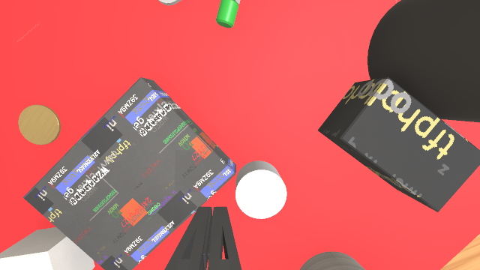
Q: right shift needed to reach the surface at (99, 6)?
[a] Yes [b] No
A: [b]
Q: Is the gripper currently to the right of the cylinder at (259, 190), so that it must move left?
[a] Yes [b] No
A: [b]
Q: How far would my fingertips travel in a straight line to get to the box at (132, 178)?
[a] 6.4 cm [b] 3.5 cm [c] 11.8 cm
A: [a]
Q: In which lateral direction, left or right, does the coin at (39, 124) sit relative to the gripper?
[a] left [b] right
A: [a]
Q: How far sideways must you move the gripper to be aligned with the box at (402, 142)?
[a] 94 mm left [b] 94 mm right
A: [b]
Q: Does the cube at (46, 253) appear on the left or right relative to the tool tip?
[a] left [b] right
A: [a]
